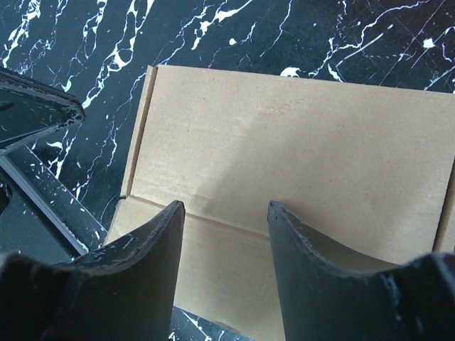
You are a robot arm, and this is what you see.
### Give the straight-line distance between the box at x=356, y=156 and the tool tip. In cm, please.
7.1 centimeters

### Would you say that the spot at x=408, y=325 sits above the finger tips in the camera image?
no

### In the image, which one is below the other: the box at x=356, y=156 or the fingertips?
the fingertips

